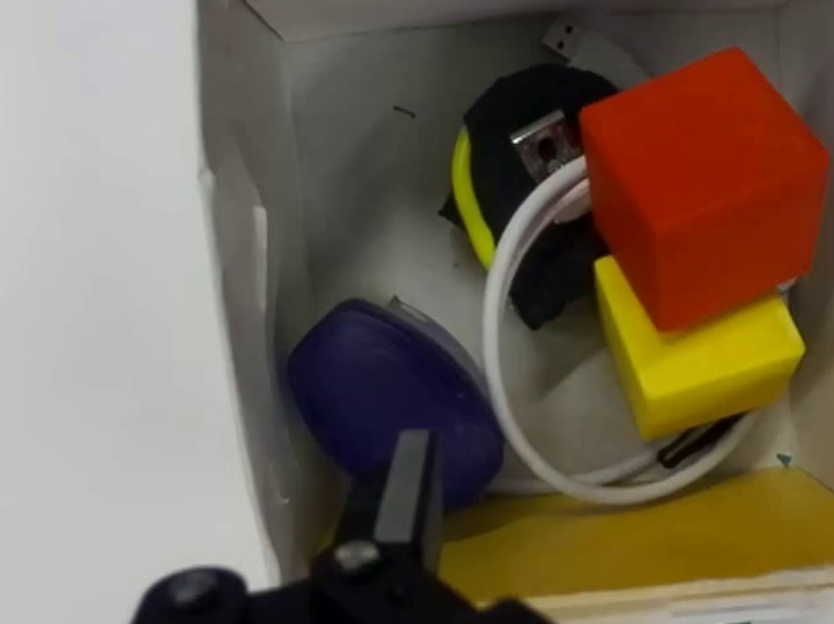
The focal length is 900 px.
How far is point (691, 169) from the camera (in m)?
0.23
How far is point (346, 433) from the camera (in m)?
0.26
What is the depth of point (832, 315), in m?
0.29
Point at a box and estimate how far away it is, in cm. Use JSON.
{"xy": [369, 17], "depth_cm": 28.8}
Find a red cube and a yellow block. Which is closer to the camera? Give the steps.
Red cube: pixel (707, 157), depth ≈ 23.0 cm
Yellow block: pixel (707, 373), depth ≈ 26.8 cm
Comparison: 23.0 < 26.8
Closer to the camera: red cube
